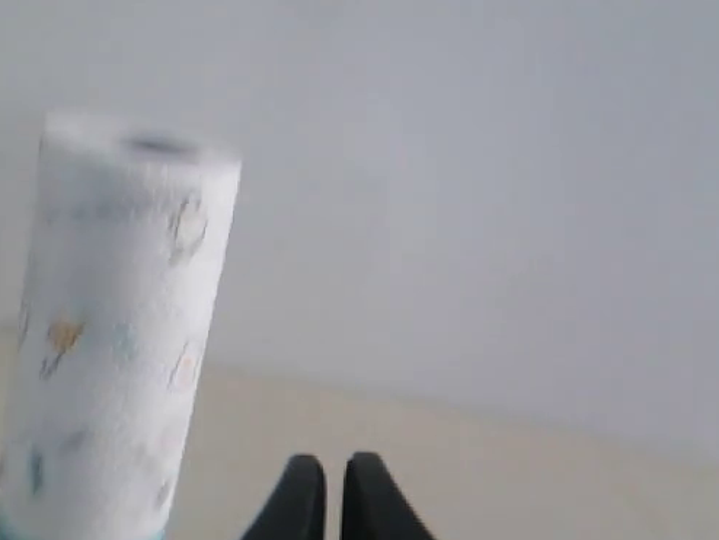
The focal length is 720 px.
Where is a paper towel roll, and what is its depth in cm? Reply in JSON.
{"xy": [134, 204], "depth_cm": 28.2}
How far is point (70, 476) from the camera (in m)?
0.317
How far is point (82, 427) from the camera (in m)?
0.310
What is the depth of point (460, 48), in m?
0.612
